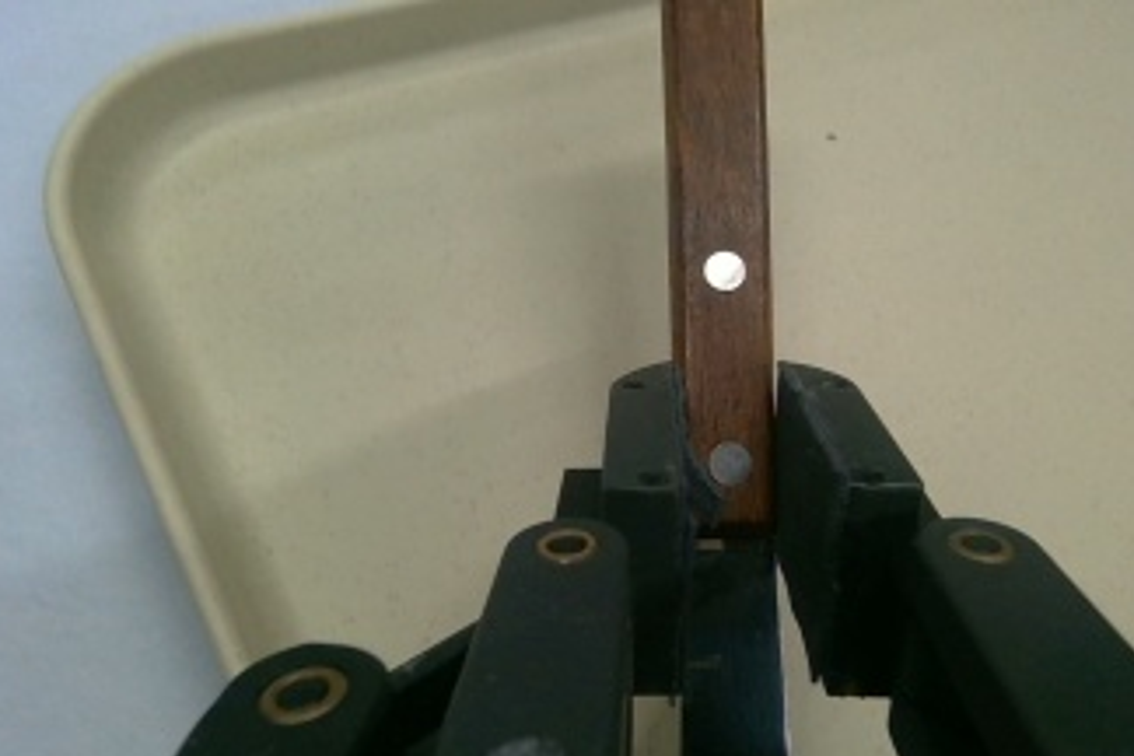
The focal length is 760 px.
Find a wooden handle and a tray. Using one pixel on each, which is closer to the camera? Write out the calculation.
Wooden handle: pixel (705, 316), depth ~ 9.9 cm
Tray: pixel (1086, 176), depth ~ 18.5 cm
Compare the depths: 9.9 < 18.5
Closer to the camera: wooden handle
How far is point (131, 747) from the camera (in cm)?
10.0
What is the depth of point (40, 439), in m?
0.113
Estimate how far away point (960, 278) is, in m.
0.163
